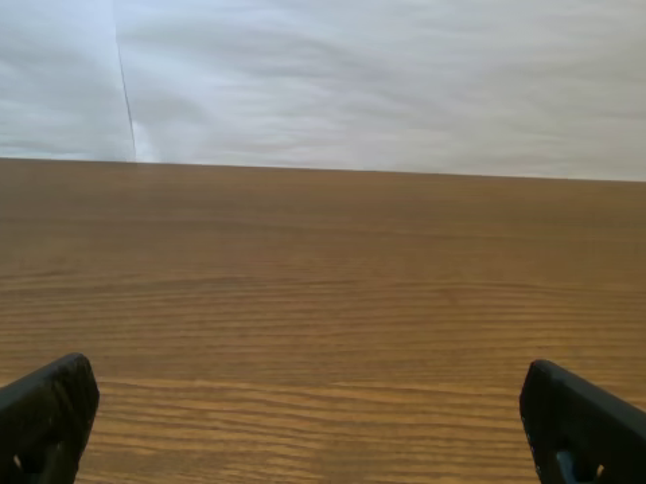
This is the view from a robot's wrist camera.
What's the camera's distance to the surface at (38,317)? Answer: approx. 0.349 metres
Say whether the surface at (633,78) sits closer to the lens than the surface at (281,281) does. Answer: nope
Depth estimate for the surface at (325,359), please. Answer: approx. 0.333 metres
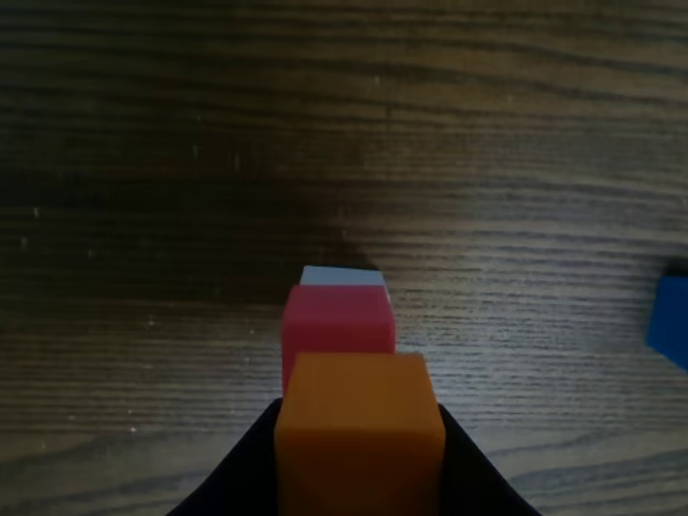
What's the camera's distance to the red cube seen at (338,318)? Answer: approx. 0.103 metres
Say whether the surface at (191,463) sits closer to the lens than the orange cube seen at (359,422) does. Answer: nope
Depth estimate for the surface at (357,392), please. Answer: approx. 0.075 metres
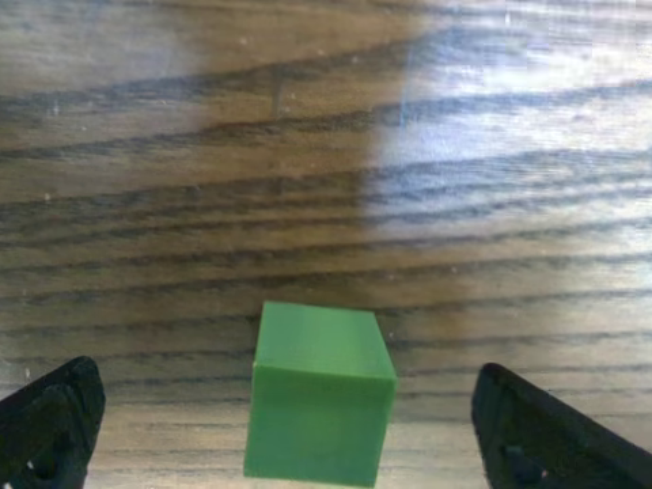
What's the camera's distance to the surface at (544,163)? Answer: approx. 0.098 metres
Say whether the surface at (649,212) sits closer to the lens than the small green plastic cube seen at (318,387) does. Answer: nope
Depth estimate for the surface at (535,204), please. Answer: approx. 0.101 metres
